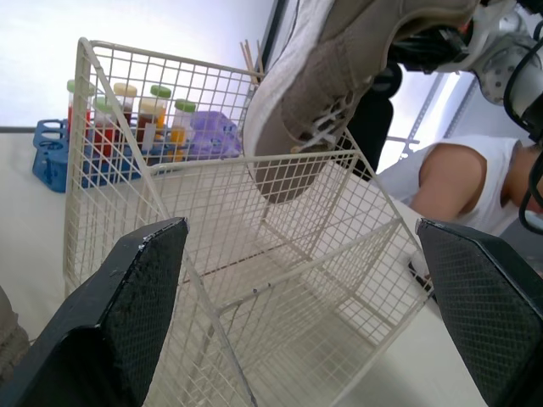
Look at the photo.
Operator: Looking at this photo, is the spot at pixel x=475, y=179 or the spot at pixel x=395, y=218 farther from where the picture was taken?
Robot: spot at pixel x=475, y=179
Operator: Which is farther from the spot the photo was taken from, the spot at pixel x=505, y=29 or the spot at pixel x=474, y=212?
Robot: spot at pixel x=474, y=212
Operator: How far away does the spot at pixel x=459, y=181 sit from the point where this was shot? (in cm)
Robot: 82.3
Operator: The spot at pixel x=83, y=136 — depth? (in cm)
Robot: 20.4
